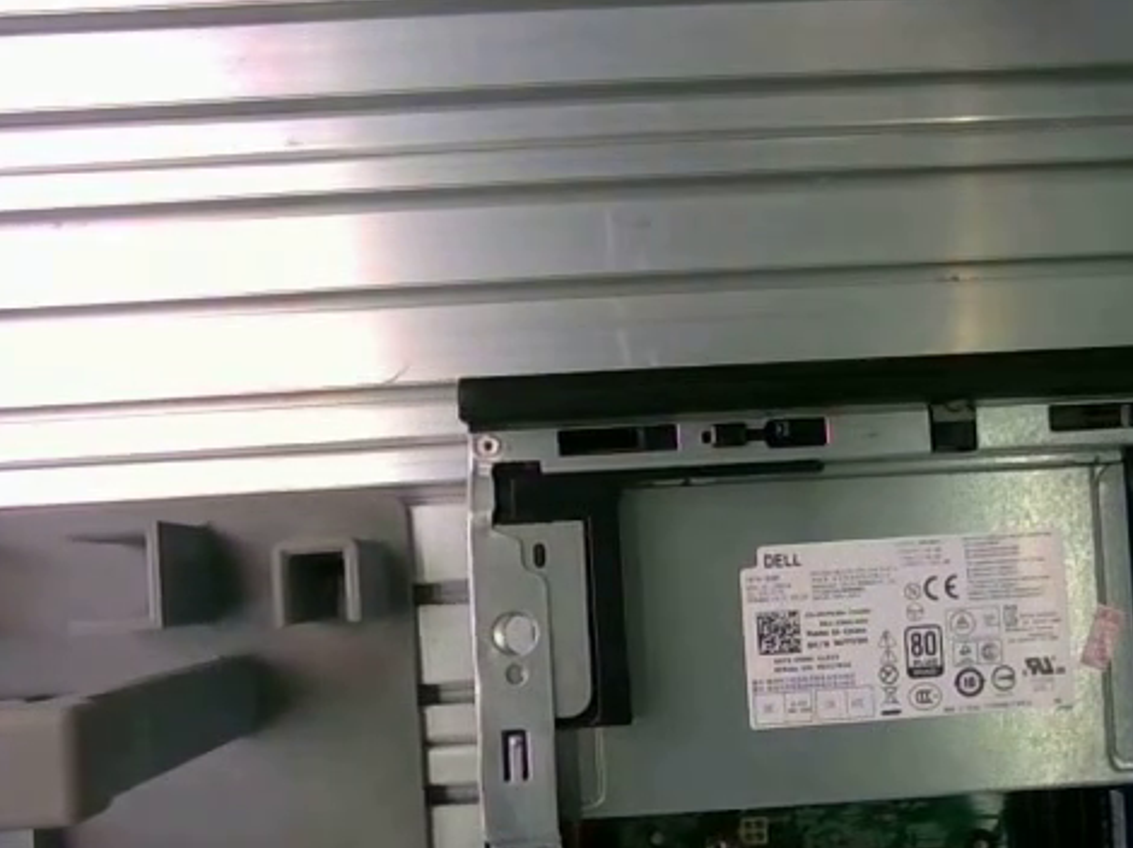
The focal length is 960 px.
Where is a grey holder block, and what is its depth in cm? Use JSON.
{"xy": [49, 762], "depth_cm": 23.1}
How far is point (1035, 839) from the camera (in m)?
0.36
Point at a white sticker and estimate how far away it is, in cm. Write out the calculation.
Pixel: (917, 627)
Opposite edges: (746, 639), (1066, 618)
Size in pixels = sqrt((1066 - 746)^2 + (639 - 618)^2) = 321 px
True size: about 7.6 cm
Depth = focal length * true size / size in pixels = 960 * 7.6 / 321 = 22.7 cm
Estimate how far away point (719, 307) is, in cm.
38.4
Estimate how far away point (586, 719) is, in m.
0.21
